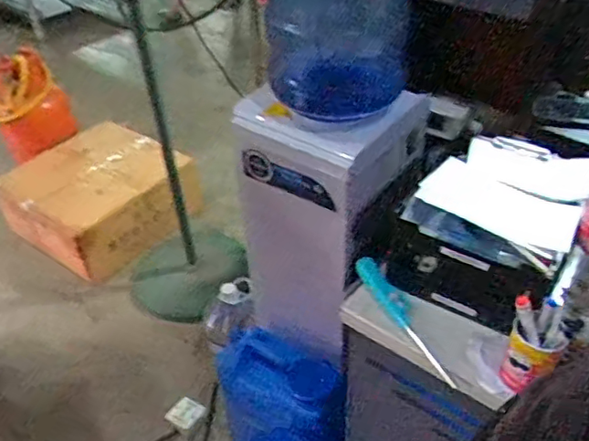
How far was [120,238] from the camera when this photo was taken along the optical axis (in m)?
2.398

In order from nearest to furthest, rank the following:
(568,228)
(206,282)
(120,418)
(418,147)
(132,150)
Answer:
(568,228), (418,147), (120,418), (206,282), (132,150)

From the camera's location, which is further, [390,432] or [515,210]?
[390,432]

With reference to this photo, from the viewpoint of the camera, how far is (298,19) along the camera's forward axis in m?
0.950

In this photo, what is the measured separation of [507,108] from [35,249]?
2.212 m

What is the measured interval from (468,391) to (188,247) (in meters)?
1.747

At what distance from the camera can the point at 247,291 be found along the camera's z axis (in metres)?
1.758

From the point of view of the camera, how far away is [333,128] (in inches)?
44.11

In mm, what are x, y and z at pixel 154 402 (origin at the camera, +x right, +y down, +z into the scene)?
(-466, 607, 1944)

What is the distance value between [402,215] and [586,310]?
0.323m

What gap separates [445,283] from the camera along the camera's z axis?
978mm

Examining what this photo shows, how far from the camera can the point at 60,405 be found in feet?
6.163

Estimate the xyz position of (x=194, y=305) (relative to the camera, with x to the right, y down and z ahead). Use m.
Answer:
(-0.401, 0.344, 2.358)

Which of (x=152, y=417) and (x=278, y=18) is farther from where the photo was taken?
(x=152, y=417)

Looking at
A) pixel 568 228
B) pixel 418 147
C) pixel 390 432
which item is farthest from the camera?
pixel 418 147

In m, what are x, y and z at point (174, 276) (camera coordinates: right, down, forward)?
(-0.478, 0.224, 2.344)

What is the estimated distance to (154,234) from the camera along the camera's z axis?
2451 millimetres

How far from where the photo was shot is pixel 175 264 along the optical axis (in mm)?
2358

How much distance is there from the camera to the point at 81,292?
2488 millimetres

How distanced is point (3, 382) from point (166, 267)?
0.710 m

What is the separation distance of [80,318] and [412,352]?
1897mm

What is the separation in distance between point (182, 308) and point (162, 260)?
20.8cm

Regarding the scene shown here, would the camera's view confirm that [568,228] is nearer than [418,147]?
Yes
